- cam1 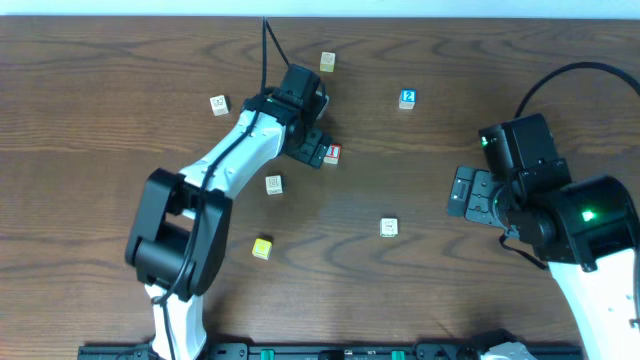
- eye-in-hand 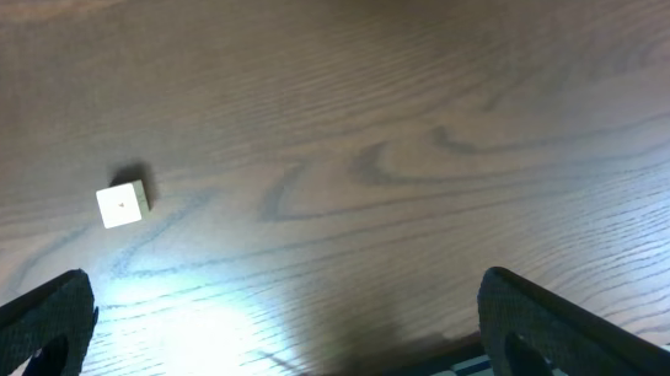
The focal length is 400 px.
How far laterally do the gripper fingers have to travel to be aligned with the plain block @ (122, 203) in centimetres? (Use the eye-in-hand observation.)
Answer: Left: 12.7 centimetres
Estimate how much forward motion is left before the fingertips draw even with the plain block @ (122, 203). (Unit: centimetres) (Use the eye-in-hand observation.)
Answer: 20.0 centimetres
